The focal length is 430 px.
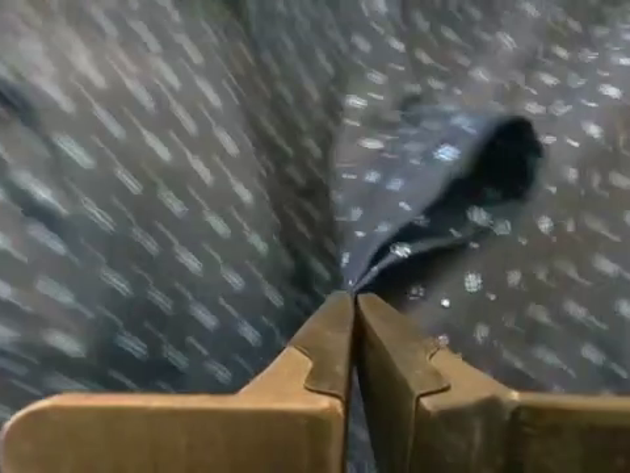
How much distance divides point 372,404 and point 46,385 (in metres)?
0.112

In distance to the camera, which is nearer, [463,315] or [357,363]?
[357,363]

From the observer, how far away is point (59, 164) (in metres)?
0.153

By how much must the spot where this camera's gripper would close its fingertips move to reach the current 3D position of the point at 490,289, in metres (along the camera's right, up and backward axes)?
(0.051, 0.001, -0.041)

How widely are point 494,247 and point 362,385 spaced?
0.087 metres

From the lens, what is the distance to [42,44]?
161 millimetres

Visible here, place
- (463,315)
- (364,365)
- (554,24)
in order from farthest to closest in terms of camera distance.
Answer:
(554,24), (463,315), (364,365)

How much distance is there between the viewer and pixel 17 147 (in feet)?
0.501

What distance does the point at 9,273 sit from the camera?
0.141 metres

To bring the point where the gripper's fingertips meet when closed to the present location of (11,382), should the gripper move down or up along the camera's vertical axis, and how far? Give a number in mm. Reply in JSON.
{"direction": "down", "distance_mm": 27}

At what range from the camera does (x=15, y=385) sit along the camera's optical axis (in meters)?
0.134

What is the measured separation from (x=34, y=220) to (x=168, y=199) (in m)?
0.046

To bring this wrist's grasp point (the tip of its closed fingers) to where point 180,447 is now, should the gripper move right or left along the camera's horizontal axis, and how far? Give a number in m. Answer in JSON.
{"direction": "left", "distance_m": 0.022}

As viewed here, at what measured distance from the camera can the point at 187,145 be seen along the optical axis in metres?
0.168

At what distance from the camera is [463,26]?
208mm

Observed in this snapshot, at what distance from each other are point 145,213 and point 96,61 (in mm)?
64

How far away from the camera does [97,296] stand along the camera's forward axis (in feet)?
0.482

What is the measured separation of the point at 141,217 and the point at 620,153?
193 mm

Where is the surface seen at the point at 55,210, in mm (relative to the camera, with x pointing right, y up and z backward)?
(-91, 9, -150)

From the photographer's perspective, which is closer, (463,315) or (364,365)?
(364,365)

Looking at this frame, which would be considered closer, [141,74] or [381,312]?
[381,312]

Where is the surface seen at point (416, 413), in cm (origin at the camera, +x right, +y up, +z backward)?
(1.5, -2.5, -6.1)

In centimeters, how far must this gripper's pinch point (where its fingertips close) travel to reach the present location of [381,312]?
1.9

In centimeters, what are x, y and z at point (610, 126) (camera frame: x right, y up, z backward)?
(12.2, 4.5, -17.3)

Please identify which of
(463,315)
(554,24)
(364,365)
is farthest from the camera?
(554,24)

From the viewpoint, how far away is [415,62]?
202 millimetres
